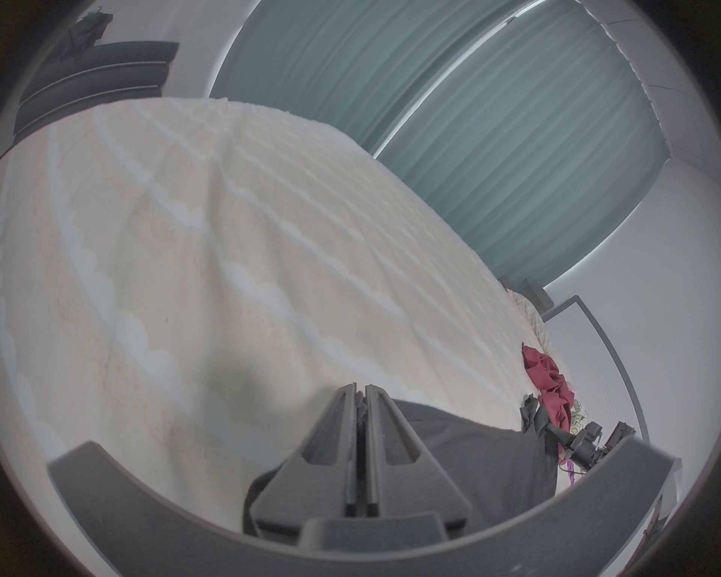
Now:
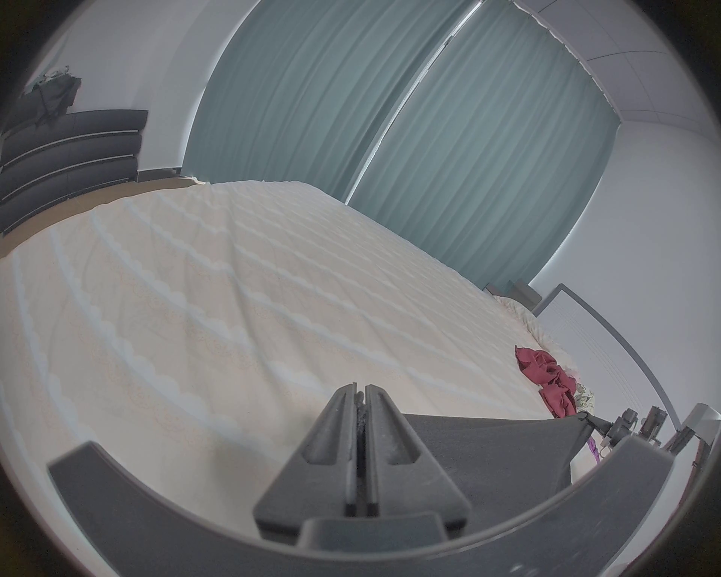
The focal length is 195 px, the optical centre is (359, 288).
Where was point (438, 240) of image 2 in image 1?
[463, 217]
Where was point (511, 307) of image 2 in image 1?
[522, 304]
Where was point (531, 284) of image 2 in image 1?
[546, 288]
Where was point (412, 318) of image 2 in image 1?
[428, 274]
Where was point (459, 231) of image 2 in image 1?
[487, 214]
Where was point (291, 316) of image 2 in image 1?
[277, 221]
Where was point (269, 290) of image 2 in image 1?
[258, 191]
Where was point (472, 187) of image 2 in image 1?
[509, 171]
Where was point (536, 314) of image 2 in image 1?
[544, 320]
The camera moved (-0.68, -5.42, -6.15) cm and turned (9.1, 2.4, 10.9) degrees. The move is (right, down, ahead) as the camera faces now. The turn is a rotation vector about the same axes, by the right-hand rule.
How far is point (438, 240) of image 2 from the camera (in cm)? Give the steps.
Match in image 1: (463, 217)
Lens distortion: too large to triangulate
Depth ≈ 141.1 cm
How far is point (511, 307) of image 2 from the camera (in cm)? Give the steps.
Match in image 1: (522, 304)
Lens distortion: too large to triangulate
Depth ≈ 118.0 cm
